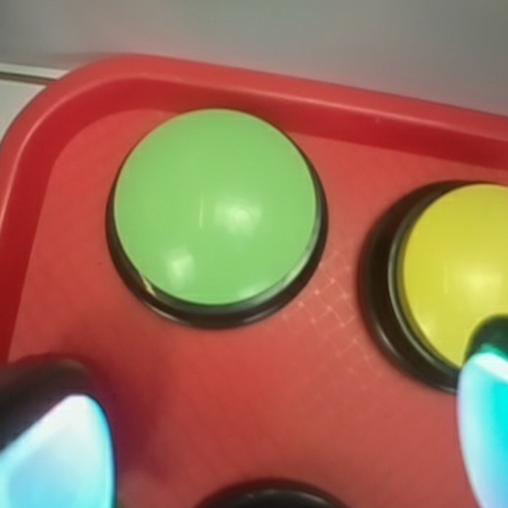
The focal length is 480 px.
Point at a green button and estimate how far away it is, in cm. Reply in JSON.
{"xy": [217, 210], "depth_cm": 16.2}
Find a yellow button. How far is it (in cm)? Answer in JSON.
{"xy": [488, 274], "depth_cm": 16.6}
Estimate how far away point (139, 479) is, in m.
0.17
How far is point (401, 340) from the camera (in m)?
0.18
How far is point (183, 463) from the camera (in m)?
0.18
